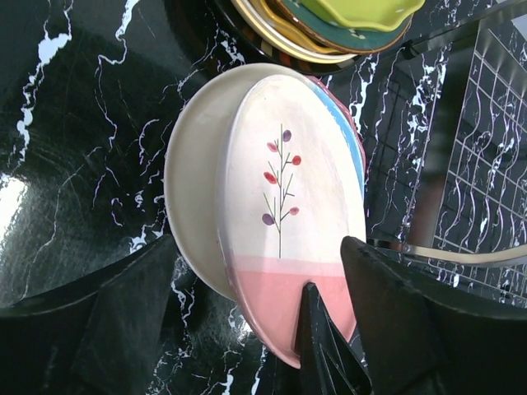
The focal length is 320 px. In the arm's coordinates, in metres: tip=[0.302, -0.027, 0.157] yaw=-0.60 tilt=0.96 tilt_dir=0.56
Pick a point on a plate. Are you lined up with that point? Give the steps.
Plate: at (290, 201)
Going straight down, the gripper lands at: (235, 235)
Error right in the image ≈ 0.049 m
Error up in the image ≈ 0.018 m
Image right, in the arm's axes = (cos(yaw), sin(yaw)) = (cos(-0.60), sin(-0.60)) = (0.825, -0.565)
Image up, in the arm's axes = (-sin(yaw), cos(yaw)) = (0.565, 0.825)
Move = error right × image right + error up × image up = 0.049 × (0.825, -0.565) + 0.018 × (0.565, 0.825) = (0.051, -0.013) m
New position = tip + move = (0.302, -0.027) + (0.051, -0.013) = (0.353, -0.040) m
Length of the move = √(0.051² + (-0.013)²) = 0.053 m
Lined up (within 0.02 m)? 0.053 ≥ 0.02, so no
